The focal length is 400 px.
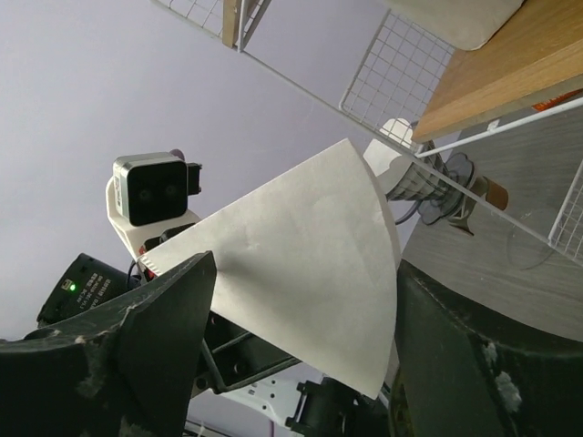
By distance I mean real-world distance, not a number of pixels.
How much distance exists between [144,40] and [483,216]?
69.6cm

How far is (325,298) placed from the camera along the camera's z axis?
0.14 meters

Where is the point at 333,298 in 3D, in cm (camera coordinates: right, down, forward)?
(1.5, 2.8, 13.6)

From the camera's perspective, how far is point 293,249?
13.9cm

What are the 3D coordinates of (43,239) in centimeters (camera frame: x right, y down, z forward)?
(-47.1, 4.1, 76.1)

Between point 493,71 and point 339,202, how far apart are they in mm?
183

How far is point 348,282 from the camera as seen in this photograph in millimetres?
134

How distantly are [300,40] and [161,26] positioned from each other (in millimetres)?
273

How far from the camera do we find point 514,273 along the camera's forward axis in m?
0.49

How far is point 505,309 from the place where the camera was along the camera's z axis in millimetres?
478

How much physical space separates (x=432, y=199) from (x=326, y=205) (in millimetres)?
357

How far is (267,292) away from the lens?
0.14m

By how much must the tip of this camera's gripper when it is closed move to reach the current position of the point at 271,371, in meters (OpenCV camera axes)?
(-0.012, 0.063, 0.057)

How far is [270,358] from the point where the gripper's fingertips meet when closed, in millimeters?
88

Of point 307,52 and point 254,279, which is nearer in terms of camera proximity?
point 254,279

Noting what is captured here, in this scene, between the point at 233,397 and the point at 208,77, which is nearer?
the point at 233,397

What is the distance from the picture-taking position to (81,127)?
760 millimetres

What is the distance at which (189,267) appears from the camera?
0.415ft

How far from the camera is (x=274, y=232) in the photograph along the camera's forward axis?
0.463 ft

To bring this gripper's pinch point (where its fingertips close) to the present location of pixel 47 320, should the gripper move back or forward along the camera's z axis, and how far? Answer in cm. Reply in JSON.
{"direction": "forward", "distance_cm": 12.1}

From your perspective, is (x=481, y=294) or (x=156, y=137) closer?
(x=481, y=294)

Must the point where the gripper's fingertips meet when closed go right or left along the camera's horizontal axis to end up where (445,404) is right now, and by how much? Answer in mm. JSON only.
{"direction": "right", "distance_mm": 31}

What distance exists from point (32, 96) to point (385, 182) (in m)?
0.69

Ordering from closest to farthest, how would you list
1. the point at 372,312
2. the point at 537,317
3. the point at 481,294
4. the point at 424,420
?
1. the point at 424,420
2. the point at 372,312
3. the point at 537,317
4. the point at 481,294

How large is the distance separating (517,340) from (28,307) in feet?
2.93

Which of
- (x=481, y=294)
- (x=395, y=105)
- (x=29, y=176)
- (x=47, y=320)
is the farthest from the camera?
(x=395, y=105)

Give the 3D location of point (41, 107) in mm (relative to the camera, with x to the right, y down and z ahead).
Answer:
(-466, -207, 748)
